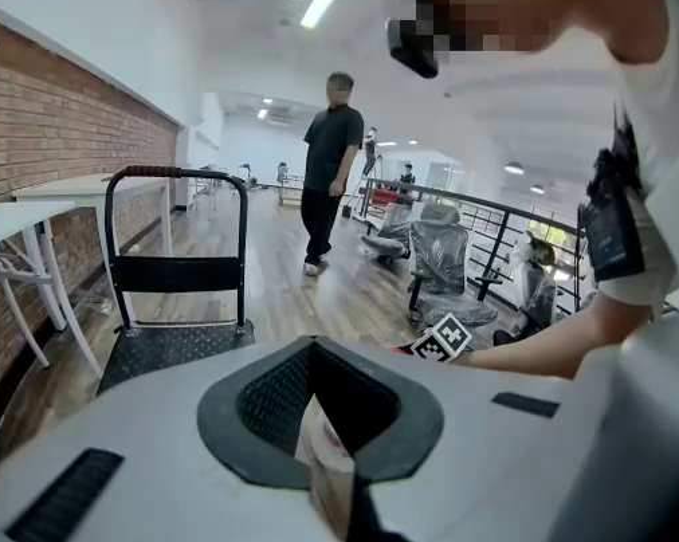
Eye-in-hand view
Work out whether point [373, 78] or point [154, 85] is the more distant one.
point [373, 78]
How far from point [334, 69] is point [246, 90] (feet)?
5.4
Is point [163, 141] further back in the scene than point [334, 69]?
Nope.
What's the distance between point [373, 78] and point [154, 85] (feet)?
12.3
Please tell me the depth of point [384, 268] as seen from the camera. Answer in feet.
7.5
How far off is point [246, 90] from whoever took this picture (feet)?
7.3
Camera distance of point [320, 305] (feet)?
4.7
